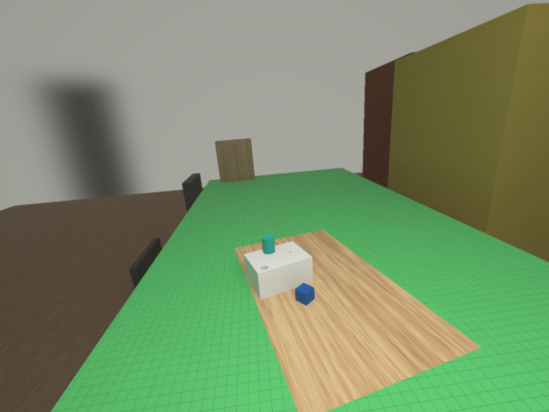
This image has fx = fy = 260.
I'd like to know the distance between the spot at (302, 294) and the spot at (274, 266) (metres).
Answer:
0.09 metres
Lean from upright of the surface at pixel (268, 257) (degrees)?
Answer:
88°
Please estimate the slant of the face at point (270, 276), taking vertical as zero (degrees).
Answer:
0°
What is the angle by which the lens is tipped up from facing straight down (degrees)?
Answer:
72°
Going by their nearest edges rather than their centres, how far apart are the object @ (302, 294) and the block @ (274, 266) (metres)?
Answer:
0.03 metres
